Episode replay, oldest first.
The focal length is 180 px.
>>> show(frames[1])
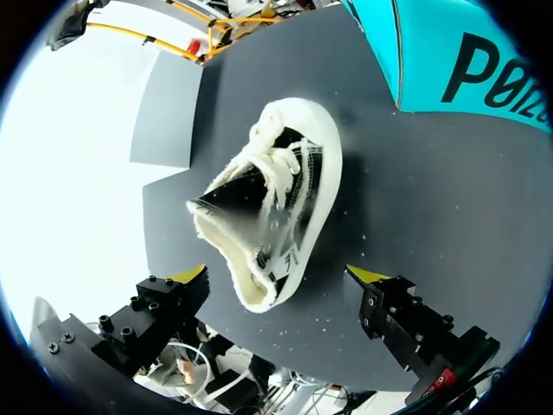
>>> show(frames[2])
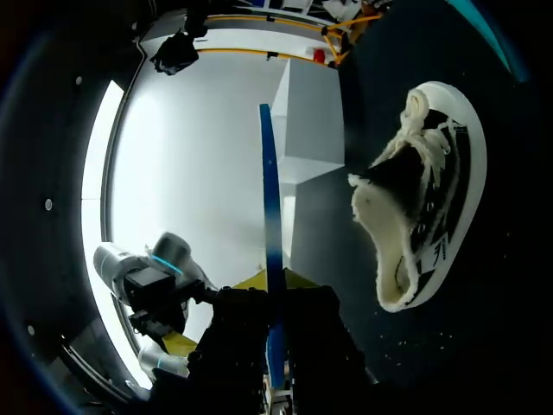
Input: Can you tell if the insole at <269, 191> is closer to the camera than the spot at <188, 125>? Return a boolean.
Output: True
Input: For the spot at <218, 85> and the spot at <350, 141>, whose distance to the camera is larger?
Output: The spot at <218, 85>
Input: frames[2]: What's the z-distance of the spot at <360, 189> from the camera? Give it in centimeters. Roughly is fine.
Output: 17cm
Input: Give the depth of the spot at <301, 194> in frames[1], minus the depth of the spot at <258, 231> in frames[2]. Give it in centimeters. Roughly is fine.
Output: -143cm
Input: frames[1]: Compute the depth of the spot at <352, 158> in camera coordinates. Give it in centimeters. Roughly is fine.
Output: 19cm
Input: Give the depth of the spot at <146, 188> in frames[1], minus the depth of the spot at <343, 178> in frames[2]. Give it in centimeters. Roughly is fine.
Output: 15cm
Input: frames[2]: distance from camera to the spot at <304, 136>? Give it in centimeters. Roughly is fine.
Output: 37cm
